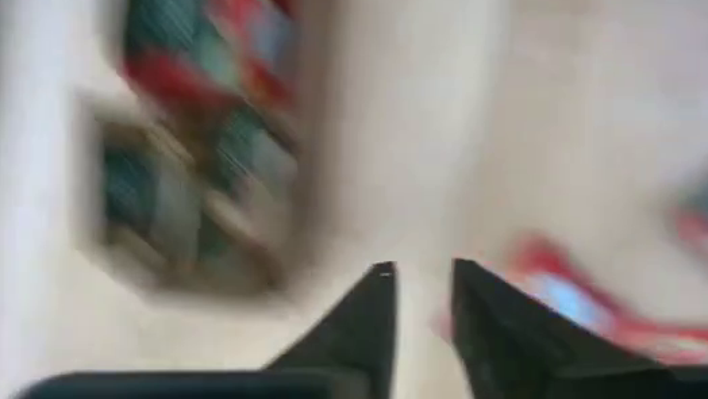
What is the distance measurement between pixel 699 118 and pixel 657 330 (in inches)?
4.19

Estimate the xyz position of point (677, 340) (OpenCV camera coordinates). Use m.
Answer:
(0.160, 0.069, 0.205)

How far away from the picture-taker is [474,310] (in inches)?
3.19

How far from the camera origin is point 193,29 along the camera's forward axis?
0.833 feet

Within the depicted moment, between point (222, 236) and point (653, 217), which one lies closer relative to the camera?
point (653, 217)

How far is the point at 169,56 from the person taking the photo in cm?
25.8

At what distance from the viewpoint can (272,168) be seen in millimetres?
249

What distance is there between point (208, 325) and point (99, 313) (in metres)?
0.074

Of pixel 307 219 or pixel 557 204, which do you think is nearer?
pixel 557 204

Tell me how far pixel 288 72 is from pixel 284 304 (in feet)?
0.428

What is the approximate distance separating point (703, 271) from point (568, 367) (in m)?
0.207

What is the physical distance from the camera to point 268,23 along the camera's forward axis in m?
0.244

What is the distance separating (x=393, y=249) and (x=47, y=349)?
23.3cm

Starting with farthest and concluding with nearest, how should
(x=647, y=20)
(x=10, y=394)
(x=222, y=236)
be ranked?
(x=10, y=394) > (x=222, y=236) > (x=647, y=20)

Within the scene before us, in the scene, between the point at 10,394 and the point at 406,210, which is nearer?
the point at 406,210

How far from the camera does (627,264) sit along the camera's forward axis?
0.210m

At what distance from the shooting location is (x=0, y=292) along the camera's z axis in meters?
0.294

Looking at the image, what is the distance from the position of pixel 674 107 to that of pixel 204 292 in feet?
0.888

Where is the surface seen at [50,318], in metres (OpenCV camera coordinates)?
(-0.192, 0.075, 0.287)

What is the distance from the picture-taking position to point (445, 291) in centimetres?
23.2

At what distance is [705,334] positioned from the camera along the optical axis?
0.203 metres

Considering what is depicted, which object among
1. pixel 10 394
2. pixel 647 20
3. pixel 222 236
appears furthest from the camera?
pixel 10 394

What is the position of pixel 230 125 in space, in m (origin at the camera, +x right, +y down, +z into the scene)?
(-0.070, -0.042, 0.253)
